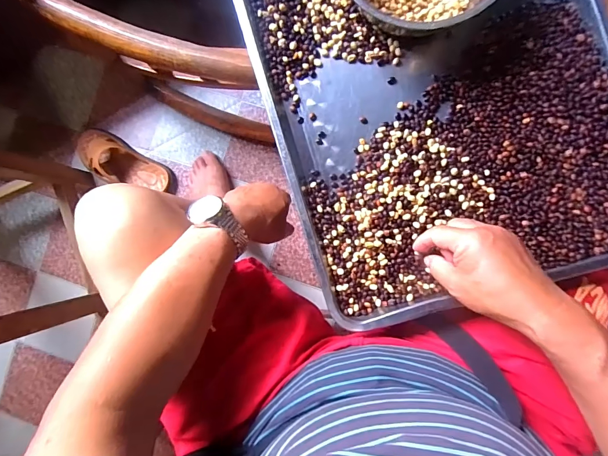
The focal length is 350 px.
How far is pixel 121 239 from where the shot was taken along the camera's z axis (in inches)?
14.34

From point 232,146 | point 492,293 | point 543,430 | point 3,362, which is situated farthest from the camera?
point 3,362

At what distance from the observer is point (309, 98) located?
442mm

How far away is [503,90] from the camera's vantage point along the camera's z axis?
416mm

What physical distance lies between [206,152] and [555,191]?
2.293ft

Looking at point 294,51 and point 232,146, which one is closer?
point 294,51

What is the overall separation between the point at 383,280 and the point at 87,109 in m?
0.924

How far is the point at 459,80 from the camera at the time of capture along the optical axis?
42.4cm

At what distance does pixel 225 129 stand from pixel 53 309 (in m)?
0.504

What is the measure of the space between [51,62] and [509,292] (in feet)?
3.611

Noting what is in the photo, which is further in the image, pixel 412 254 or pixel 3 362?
pixel 3 362

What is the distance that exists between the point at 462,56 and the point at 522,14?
0.265 feet

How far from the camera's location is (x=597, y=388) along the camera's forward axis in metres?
0.293

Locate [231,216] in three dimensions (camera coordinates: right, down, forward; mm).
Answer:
(-78, -13, 378)

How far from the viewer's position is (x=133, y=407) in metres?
0.271

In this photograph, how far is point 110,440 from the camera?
0.255m

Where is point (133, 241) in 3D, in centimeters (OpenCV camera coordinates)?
(-18.0, 1.4, 36.7)

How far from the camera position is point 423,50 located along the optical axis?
43.4 centimetres

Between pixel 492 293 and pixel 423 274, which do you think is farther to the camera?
pixel 423 274

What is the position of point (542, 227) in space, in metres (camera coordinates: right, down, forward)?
(0.269, -0.001, 0.402)

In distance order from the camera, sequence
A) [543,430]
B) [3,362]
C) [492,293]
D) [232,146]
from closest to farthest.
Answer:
[492,293], [543,430], [232,146], [3,362]

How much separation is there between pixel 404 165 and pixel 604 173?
21.6 centimetres

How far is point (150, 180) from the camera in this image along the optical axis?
33.59 inches
